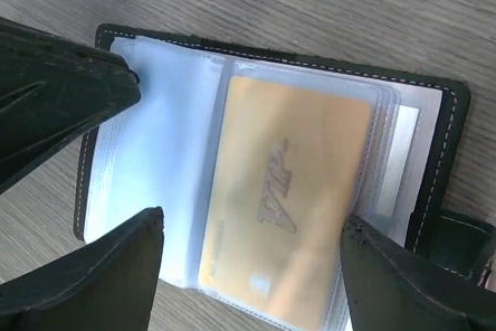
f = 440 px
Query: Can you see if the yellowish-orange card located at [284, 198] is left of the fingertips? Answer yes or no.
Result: No
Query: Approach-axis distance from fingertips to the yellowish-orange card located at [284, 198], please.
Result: About 1.1 cm
